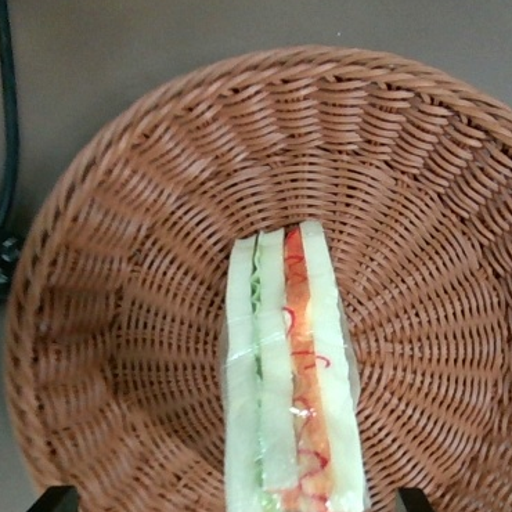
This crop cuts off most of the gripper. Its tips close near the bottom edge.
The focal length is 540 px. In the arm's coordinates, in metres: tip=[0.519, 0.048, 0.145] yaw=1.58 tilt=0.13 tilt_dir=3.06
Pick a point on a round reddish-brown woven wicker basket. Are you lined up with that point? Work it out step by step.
Round reddish-brown woven wicker basket: pixel (486, 231)
Where the gripper would land: (245, 467)
Offset right in the picture ~ 0.125 m
Offset up in the picture ~ 0.095 m
Picture right, in the arm's axes = (cos(yaw), sin(yaw)) = (cos(1.58), sin(1.58)) = (-0.009, 1.000)
Picture up, in the arm's axes = (-sin(yaw), cos(yaw)) = (-1.000, -0.009)
Move = offset right * picture right + offset up * picture up = 0.125 * (-0.009, 1.000) + 0.095 * (-1.000, -0.009) = (-0.096, 0.124) m
Target = tip + move = (0.519, 0.048) + (-0.096, 0.124) = (0.423, 0.172) m
Distance to move = sqrt((-0.096)**2 + 0.124**2) = 0.157 m
Lined up (within 0.02 m)? 0.157 >= 0.02, so no
